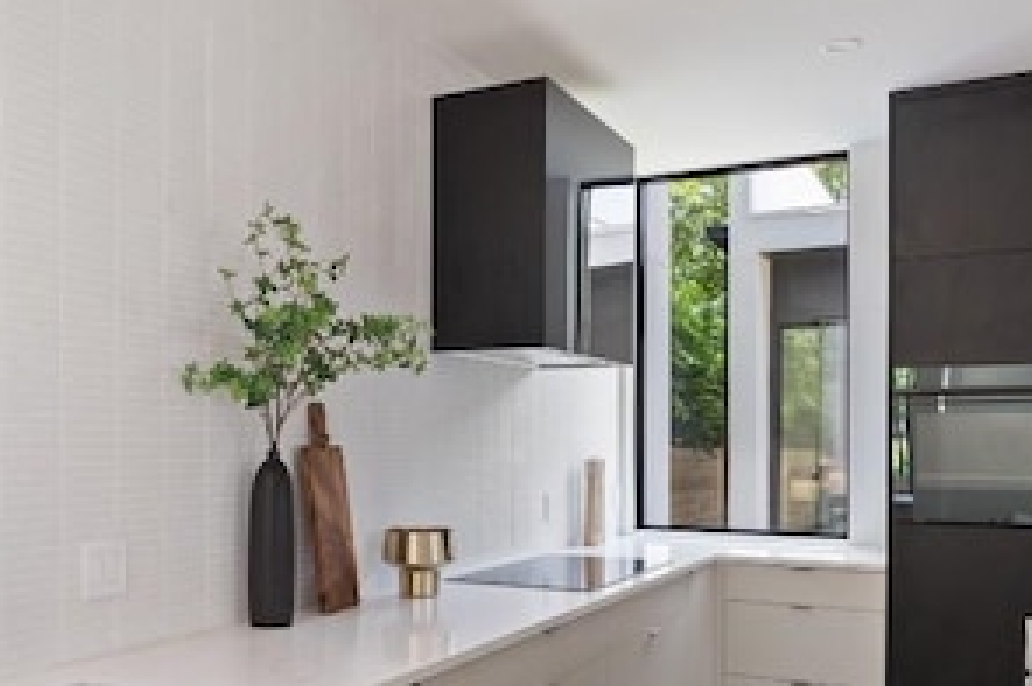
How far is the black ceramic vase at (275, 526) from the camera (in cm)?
234.8
